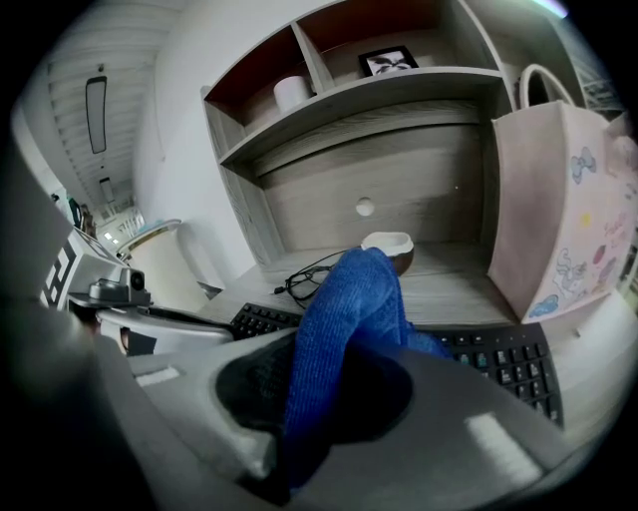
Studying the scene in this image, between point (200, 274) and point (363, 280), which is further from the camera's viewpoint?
point (200, 274)

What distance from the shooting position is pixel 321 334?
0.231 feet

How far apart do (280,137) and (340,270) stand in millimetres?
375

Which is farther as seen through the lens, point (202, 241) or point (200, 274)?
point (200, 274)

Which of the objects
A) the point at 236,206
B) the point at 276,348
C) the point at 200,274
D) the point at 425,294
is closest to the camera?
the point at 276,348

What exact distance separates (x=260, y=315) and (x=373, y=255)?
0.696 feet

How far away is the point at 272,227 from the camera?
1.653ft

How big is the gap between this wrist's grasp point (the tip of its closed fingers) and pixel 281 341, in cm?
3.1

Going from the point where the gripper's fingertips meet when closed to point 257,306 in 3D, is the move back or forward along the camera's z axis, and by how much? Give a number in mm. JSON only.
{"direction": "forward", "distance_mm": 142}

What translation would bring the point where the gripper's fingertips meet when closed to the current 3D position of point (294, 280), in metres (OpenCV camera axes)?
(-0.053, 0.007, 0.245)

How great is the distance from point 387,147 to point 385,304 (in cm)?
35.7

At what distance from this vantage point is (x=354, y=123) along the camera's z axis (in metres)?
0.266

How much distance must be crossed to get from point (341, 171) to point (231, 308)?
0.430m

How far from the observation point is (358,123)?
263 millimetres

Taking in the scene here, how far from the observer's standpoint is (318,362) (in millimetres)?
68

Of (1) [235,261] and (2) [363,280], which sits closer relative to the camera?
(2) [363,280]

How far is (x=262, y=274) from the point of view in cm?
42.9

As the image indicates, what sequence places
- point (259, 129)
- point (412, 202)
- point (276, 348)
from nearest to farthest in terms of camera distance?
1. point (276, 348)
2. point (259, 129)
3. point (412, 202)

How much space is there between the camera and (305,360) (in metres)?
0.069

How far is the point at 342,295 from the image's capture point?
0.258 feet

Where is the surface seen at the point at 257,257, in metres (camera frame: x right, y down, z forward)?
(-0.191, 0.006, 0.442)

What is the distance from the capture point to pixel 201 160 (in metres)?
0.576

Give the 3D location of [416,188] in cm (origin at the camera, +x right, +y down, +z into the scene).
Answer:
(22.9, -16.1, 30.3)

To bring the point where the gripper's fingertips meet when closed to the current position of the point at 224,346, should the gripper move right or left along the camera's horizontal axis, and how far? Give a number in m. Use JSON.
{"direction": "left", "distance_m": 0.038}

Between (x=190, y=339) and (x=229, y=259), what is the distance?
3.043 ft

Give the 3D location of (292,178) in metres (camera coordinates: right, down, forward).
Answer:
(-0.080, -0.230, 0.410)

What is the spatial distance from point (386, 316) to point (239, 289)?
1.299 ft
